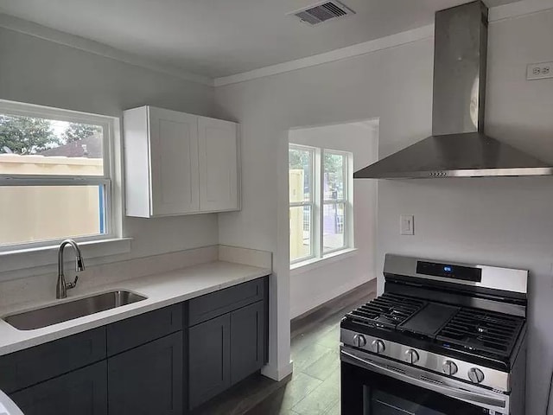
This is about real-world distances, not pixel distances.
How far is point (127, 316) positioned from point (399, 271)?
1.60 metres

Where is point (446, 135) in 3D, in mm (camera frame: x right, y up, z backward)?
(924, 393, -2113)

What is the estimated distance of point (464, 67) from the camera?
2061 mm

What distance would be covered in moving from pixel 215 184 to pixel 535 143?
2082 millimetres

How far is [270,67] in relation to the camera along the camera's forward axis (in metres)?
2.99

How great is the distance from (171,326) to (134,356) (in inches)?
10.7

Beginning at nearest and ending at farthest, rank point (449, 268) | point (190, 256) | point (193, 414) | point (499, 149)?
point (499, 149)
point (449, 268)
point (193, 414)
point (190, 256)

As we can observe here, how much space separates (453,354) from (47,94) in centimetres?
259

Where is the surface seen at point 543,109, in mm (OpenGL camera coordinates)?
(1345, 493, -1952)

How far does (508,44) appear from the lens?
2.03 meters

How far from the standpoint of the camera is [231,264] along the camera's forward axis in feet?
10.6

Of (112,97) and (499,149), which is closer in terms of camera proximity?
(499,149)

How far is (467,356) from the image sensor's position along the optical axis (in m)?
1.62

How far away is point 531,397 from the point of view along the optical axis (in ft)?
6.70

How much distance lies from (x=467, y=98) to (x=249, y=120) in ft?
5.46

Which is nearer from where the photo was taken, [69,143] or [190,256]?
[69,143]

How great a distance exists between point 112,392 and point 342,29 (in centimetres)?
240

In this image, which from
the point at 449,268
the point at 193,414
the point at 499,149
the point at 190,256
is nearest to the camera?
the point at 499,149

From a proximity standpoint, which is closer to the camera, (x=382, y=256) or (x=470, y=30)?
(x=470, y=30)

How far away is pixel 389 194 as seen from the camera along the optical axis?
8.04 feet

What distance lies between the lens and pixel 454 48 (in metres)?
2.09

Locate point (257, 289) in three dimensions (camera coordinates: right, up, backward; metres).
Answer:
(-0.15, -0.63, -2.97)

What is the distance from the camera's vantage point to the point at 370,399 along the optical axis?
194cm
